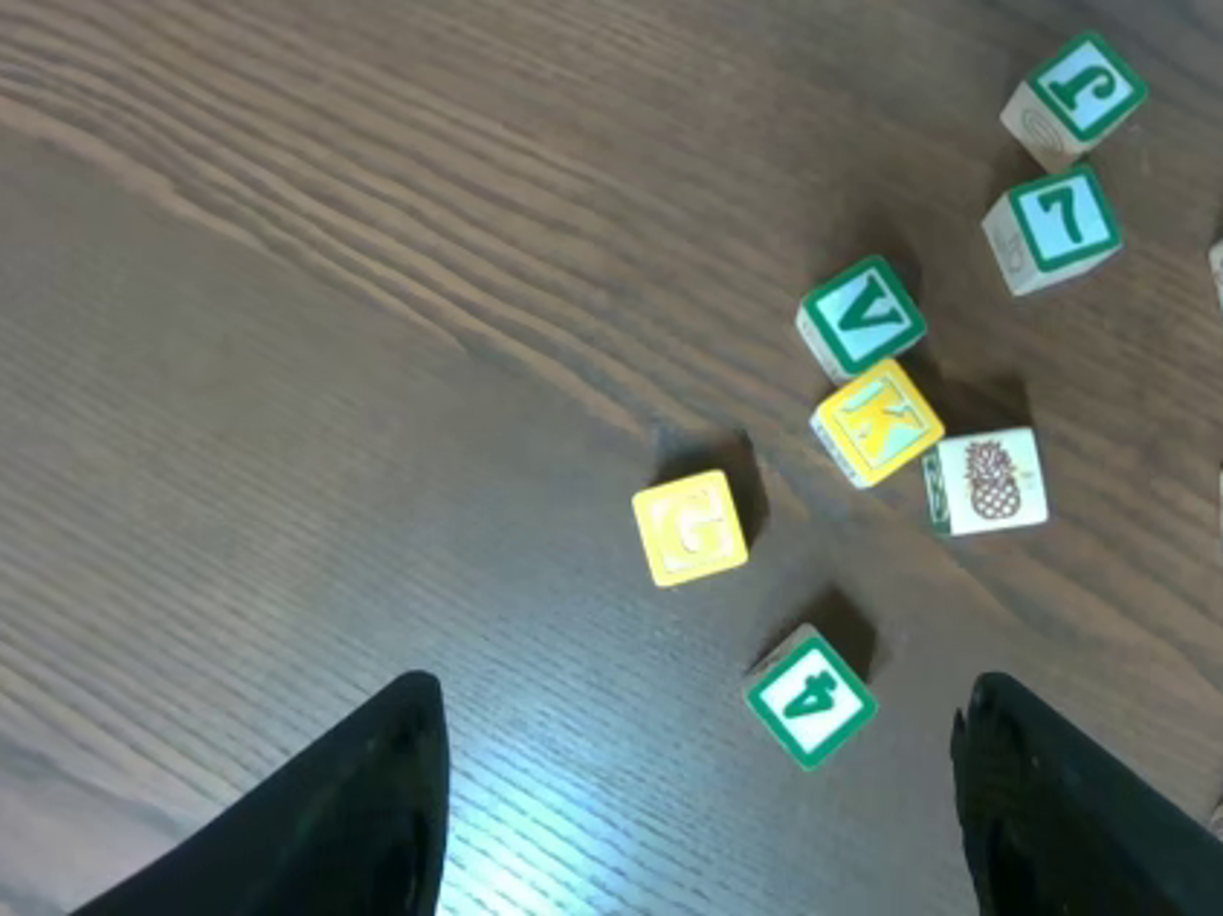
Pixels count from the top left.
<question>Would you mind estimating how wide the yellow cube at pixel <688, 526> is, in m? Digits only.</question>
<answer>0.031</answer>
